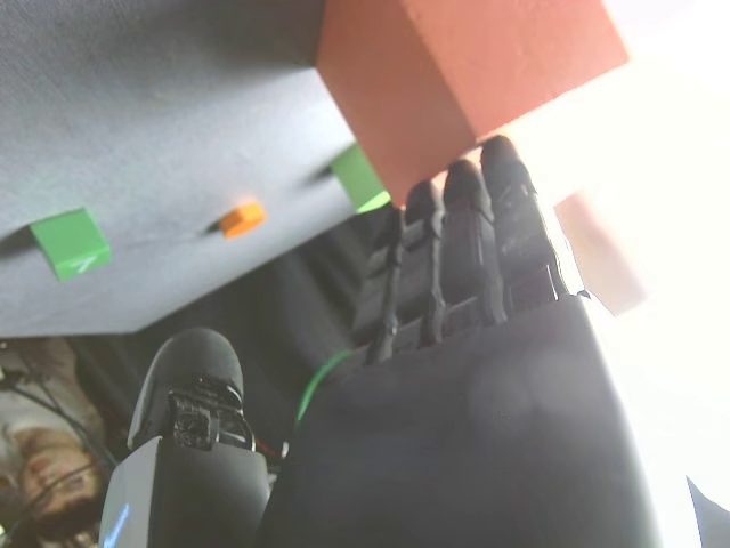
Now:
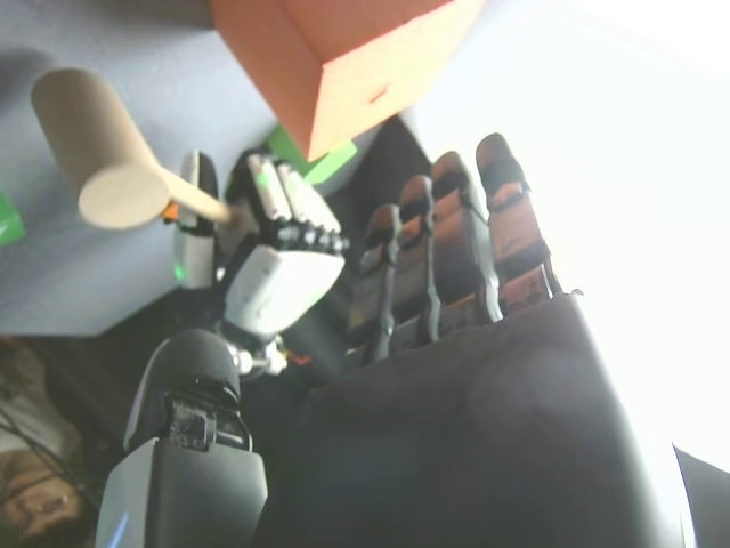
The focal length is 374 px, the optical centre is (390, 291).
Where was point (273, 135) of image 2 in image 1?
[339, 159]
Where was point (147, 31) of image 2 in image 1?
[258, 76]
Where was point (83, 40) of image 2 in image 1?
[200, 86]
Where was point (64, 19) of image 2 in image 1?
[188, 69]
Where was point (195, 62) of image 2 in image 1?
[292, 101]
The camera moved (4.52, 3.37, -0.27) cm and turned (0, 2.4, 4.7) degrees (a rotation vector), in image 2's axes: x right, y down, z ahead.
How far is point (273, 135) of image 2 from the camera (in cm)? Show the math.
Same point in image 1: (339, 159)
Lens distortion: small
Corrected for the turn = (339, 159) rotated by (0, -2.4, -4.7) degrees = (312, 163)
Disparity in x = 312 - 273 = 39 px
Pixels from centre = 312 - 390 = -78 px
Depth = (focal length · move right - pixels from centre · move ahead) / disparity = (374 · 4.52 - (-78) · (-0.27)) / 39 = (1690.48 - 21.06) / 39 = 1669.42 / 39 = 42.8 cm
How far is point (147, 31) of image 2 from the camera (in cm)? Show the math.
Same point in image 1: (258, 76)
Lens distortion: small
Corrected for the turn = (258, 76) rotated by (0, -2.4, -4.7) degrees = (223, 85)
Disparity in x = 223 - 147 = 76 px
Pixels from centre = 223 - 390 = -167 px
Depth = (focal length · move right - pixels from centre · move ahead) / disparity = (374 · 4.52 - (-167) · (-0.27)) / 76 = (1690.48 - 45.09) / 76 = 1645.39 / 76 = 21.6 cm
